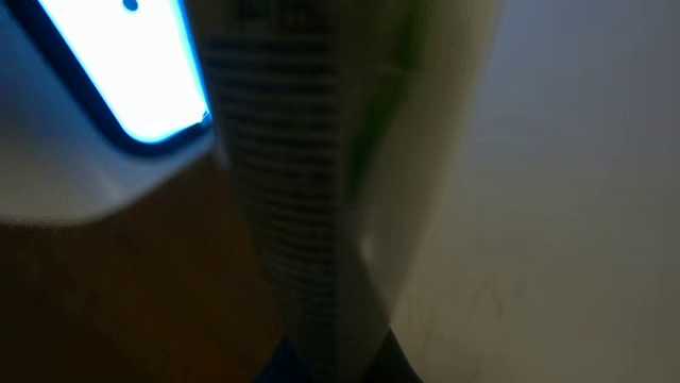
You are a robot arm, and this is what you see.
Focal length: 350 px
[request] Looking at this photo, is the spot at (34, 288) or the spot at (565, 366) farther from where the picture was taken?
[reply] spot at (565, 366)
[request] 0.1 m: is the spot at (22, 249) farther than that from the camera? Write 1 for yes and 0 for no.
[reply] 1
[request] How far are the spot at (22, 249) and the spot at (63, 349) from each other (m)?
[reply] 0.047
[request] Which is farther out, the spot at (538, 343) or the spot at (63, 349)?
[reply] spot at (538, 343)
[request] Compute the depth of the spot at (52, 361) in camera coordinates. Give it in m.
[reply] 0.137
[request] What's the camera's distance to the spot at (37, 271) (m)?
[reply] 0.129
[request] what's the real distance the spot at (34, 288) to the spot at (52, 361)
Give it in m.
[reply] 0.032
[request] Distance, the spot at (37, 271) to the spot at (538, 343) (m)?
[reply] 0.330
